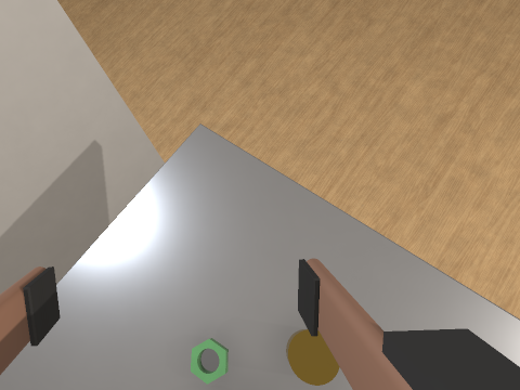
Q1. What left-right shift would put the TCP in line with the cylinder, in centimetres? Return JSON. Positive means left.
A1. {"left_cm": -10.9}

Q2. Find the distance between the nut and the camera. Measure in centimetres. Return JSON.
A2. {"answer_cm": 35.1}

Q3. gripper pushed 30 cm where it points... still short of the cylinder? Return JSON.
A3. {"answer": false}

Q4. Before approaching the point at (143, 372), how far must I move horizontally and vertically to be lined up, in centimetres? Return JSON. Use signs: + is left and up.
A4. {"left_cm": 6.6, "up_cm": -22.1}

Q5. How far ahead, along the approach direction, is the point at (56, 363) from the gripper fingers, in centimetres? Return JSON.
A5. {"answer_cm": 25.6}

Q6. Tell me the sideways offset of the point at (56, 363) relative to the end effector. Measure in centimetres. Return JSON. Count left as positive.
A6. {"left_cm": 17.7}

Q7. How far forward along the gripper's pointing direction does the point at (169, 382) sit relative to the gripper's fingertips, in centimetres? Return JSON.
A7. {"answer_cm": 22.3}

Q8. side-to-side offset of the point at (169, 382) from fingertips
Measure in centimetres. Return JSON. Positive means left.
A8. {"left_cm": 3.4}

